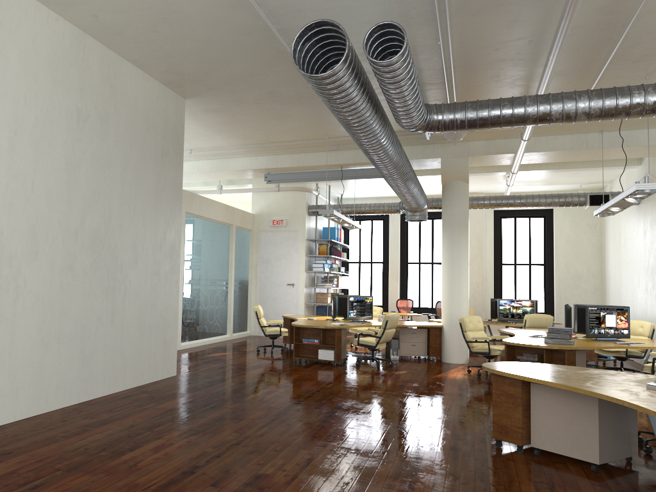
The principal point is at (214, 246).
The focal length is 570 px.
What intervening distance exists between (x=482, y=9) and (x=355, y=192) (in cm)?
1199

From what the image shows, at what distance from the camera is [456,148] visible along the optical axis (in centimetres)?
1142

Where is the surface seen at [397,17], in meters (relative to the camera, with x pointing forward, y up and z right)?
(6.24, 2.51, 2.01)

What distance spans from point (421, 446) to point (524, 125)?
3.81 m

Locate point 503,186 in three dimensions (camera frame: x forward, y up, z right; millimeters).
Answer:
(16024, 1690, 8161)

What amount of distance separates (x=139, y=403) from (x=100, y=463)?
2289mm

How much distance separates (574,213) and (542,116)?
39.9 ft

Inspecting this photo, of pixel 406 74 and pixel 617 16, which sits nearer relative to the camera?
pixel 406 74

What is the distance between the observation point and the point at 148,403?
22.4 ft

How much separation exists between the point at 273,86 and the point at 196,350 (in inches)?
240

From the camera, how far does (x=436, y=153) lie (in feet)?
38.0

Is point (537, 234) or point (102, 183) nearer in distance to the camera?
point (102, 183)

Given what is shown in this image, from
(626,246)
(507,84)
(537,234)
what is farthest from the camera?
(537,234)

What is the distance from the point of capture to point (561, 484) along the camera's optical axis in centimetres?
438

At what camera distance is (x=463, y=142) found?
1138 cm

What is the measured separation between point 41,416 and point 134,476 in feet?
7.09

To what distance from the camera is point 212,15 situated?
248 inches

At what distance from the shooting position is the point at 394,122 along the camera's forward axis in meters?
10.2

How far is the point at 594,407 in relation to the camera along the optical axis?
4729 millimetres

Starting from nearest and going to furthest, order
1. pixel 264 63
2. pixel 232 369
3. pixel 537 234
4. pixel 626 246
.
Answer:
pixel 264 63 → pixel 232 369 → pixel 626 246 → pixel 537 234

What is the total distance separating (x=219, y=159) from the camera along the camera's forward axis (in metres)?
13.6

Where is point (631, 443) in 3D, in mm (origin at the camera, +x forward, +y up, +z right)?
(4953, -1723, 3639)

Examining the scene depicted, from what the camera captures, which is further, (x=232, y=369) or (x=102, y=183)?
(x=232, y=369)
